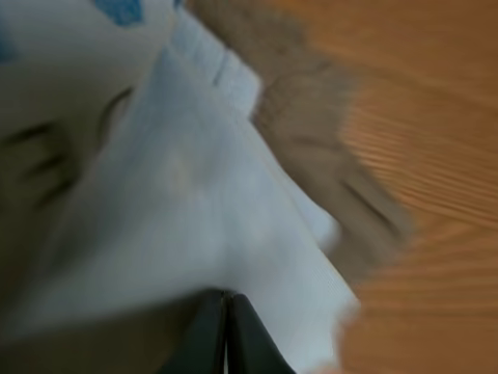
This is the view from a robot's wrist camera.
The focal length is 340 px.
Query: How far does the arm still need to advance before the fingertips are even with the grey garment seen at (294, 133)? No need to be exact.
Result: 15 cm
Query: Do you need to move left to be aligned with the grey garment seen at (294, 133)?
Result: no
